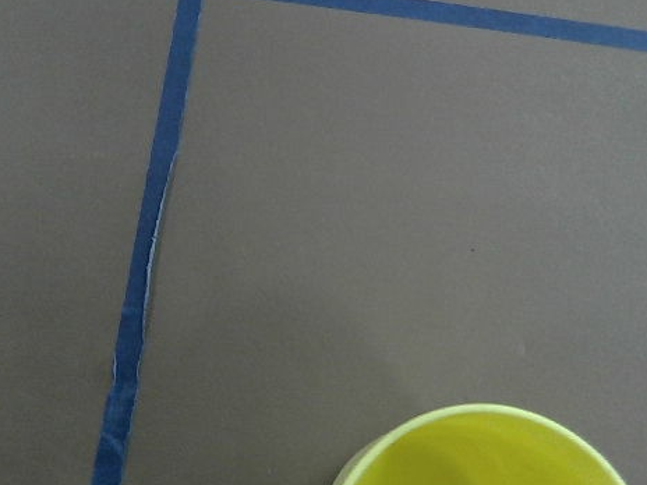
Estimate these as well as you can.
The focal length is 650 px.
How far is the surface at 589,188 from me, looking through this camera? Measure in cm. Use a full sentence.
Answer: Seen from the camera, the surface at 589,188 lies at a depth of 25.7 centimeters.
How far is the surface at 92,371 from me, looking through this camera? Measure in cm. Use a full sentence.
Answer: Seen from the camera, the surface at 92,371 lies at a depth of 22.2 centimeters.
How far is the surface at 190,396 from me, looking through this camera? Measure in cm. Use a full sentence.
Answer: Seen from the camera, the surface at 190,396 lies at a depth of 22.3 centimeters.
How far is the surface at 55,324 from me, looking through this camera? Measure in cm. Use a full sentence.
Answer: Seen from the camera, the surface at 55,324 lies at a depth of 22.4 centimeters.
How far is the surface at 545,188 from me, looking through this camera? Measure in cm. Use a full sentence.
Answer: Seen from the camera, the surface at 545,188 lies at a depth of 25.5 centimeters.
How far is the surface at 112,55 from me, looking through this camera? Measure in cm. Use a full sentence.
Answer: Seen from the camera, the surface at 112,55 lies at a depth of 25.0 centimeters.
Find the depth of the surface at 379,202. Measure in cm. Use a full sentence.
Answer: The distance from the camera to the surface at 379,202 is 24.7 centimeters.
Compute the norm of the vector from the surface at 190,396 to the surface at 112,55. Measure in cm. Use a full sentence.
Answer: The surface at 190,396 and the surface at 112,55 are 13.3 centimeters apart.
